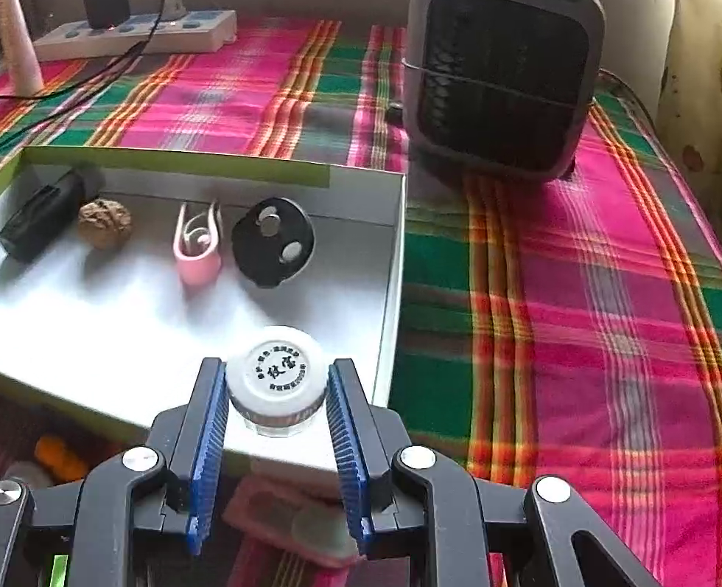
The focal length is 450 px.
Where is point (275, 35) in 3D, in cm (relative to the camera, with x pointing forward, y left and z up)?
(42.7, 8.3, 27.9)

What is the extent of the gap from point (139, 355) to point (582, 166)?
0.32 m

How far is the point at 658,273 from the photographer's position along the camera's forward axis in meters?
0.24

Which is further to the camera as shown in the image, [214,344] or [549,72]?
[549,72]

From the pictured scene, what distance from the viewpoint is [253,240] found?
20.5cm

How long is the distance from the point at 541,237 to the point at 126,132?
11.57 inches

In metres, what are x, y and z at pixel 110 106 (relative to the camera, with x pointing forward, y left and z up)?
(0.314, 0.205, 0.157)

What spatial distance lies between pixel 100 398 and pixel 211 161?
0.13 m

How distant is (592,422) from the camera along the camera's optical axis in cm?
18.0

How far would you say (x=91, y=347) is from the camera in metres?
0.18

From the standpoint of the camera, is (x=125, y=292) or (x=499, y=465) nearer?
(x=499, y=465)

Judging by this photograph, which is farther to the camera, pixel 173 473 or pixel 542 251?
pixel 542 251

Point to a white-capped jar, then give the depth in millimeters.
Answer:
(276,380), 112 millimeters

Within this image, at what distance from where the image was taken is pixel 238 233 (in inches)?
8.33

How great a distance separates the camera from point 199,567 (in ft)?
0.43

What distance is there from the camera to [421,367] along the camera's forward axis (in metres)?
0.19

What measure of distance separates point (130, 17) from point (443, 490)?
1.870ft

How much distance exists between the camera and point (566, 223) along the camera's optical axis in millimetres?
262
